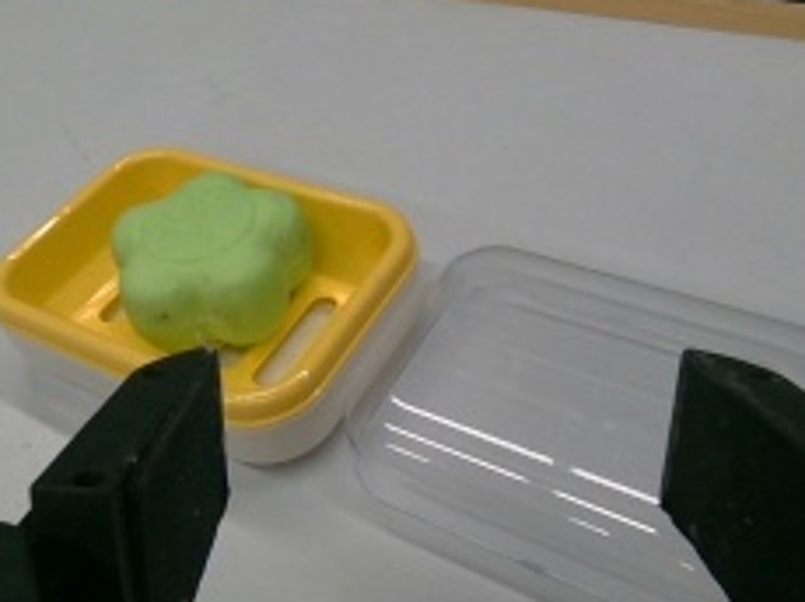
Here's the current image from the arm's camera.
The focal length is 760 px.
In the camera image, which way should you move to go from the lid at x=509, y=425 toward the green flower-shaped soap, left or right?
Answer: left
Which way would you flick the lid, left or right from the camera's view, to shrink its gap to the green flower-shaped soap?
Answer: left
